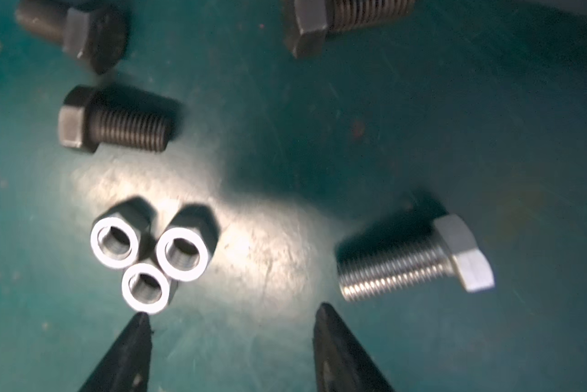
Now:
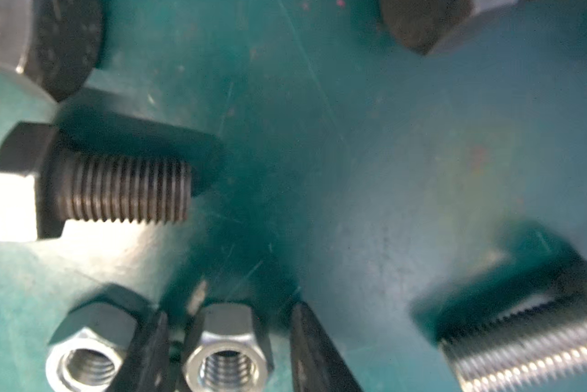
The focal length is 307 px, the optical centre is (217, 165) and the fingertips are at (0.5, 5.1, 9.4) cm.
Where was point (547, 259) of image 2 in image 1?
[418, 211]
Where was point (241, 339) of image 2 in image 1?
[191, 232]
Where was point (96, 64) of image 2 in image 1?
[121, 57]
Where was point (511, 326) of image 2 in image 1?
[380, 253]
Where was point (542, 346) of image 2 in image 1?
[395, 266]
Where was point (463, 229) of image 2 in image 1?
[357, 183]
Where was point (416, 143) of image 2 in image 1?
[314, 118]
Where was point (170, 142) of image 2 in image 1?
[161, 106]
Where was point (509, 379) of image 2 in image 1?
[371, 288]
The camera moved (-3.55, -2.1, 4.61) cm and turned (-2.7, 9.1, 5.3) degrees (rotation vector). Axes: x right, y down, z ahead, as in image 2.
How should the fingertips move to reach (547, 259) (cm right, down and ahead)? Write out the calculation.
Same point in image 1: (418, 211)
Lens distortion: small
Corrected for the turn = (418, 211) rotated by (2.7, -9.1, -5.3) degrees = (356, 178)
Shift in x = 356 - 547 = -191 px
Pixels from centre = 356 - 217 = 139 px
Depth = (focal length * move right - pixels from centre * move ahead) / shift = (307 * (-3.55) - 139 * 4.61) / (-191) = (-1089.85 - 640.79) / (-191) = -1730.64 / (-191) = 9.1 cm
Right of the camera ~ 9.8 cm
Down from the camera ~ 2.6 cm
Offset = (right, down, depth) - fingertips = (9.8, 2.6, 9.1) - (0.5, 5.1, 9.4) = (9.3, -2.5, -0.3) cm
If I closed now, would that point be between the fingertips? no
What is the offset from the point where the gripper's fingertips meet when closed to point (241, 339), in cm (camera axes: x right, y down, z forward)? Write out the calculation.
Same point in image 1: (191, 232)
Lens distortion: small
Corrected for the turn = (191, 232) rotated by (2.7, -9.1, -5.3) degrees = (147, 223)
Shift in y = 223 - 339 = -116 px
Pixels from centre = 223 - 165 = 58 px
Depth = (focal length * move down - pixels from centre * move ahead) / shift = (307 * (-2.1) - 58 * 4.61) / (-116) = (-644.7 - 267.38) / (-116) = -912.08 / (-116) = 7.9 cm
Right of the camera ~ 0.6 cm
Down from the camera ~ 4.2 cm
Offset = (right, down, depth) - fingertips = (0.6, 4.2, 7.9) - (0.5, 5.1, 9.4) = (0.1, -0.9, -1.5) cm
If I closed now, would that point be between the fingertips? maybe
